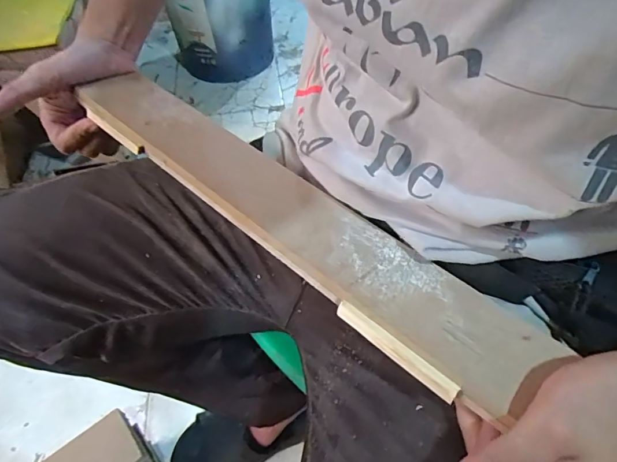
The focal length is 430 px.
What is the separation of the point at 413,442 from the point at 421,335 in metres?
0.063

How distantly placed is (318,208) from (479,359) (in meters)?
0.145

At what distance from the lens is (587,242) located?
0.259m

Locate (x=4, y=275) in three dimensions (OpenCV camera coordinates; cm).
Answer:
(-23.3, 3.4, 33.0)

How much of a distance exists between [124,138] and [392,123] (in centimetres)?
22.2

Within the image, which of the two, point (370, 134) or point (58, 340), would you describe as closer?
point (370, 134)

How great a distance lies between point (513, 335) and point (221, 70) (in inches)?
45.37

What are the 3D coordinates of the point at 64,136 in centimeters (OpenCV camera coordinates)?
(-21.8, -8.5, 38.5)

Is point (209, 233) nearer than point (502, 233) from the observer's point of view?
No

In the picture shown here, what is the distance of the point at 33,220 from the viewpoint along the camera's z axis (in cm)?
34.2

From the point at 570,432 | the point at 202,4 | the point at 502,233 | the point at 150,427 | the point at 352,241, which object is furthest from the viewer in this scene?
the point at 202,4

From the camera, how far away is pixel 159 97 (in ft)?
1.307

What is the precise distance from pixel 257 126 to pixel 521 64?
1.003 m

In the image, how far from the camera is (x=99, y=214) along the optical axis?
35.3cm

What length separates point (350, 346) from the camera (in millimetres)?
304

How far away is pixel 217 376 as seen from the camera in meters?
0.487

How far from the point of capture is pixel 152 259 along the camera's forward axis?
0.359 m

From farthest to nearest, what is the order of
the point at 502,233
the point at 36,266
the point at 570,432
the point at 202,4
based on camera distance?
the point at 202,4 > the point at 36,266 > the point at 502,233 > the point at 570,432

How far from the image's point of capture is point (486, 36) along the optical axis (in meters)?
0.175

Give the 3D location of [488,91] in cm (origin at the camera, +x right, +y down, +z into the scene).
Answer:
(8.0, -6.2, 19.3)

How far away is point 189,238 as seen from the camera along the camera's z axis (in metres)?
0.363

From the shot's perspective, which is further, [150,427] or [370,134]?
[150,427]

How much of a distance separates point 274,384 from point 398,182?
0.357 metres
